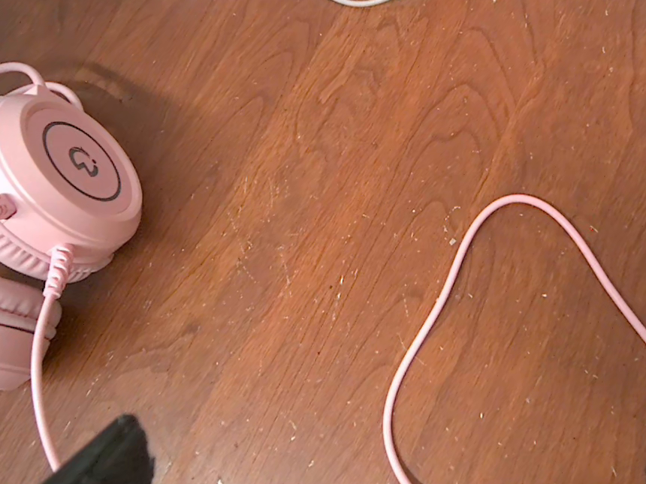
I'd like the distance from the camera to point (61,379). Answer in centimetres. 34.4 cm, roughly.
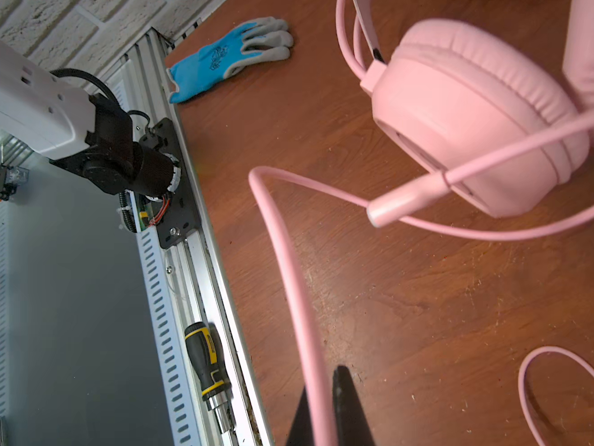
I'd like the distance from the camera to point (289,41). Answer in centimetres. 42.4 cm, roughly.
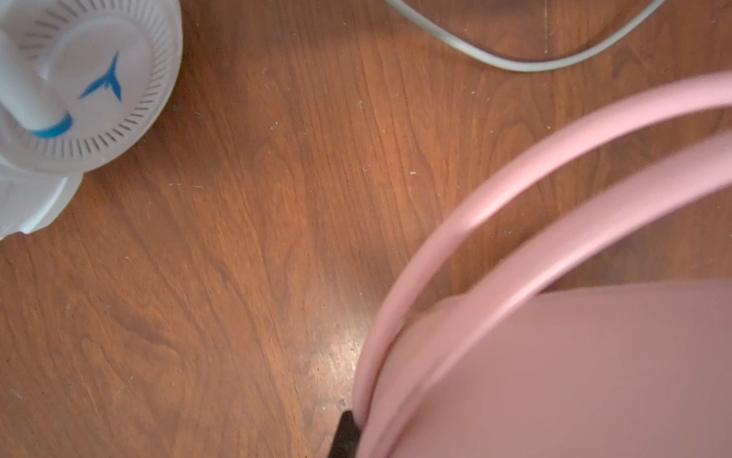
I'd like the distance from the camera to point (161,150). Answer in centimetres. 16.0 cm, roughly.
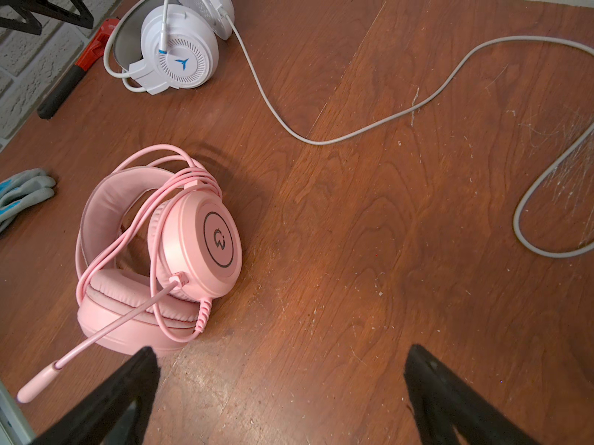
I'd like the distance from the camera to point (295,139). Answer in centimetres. 32.0 cm, roughly.
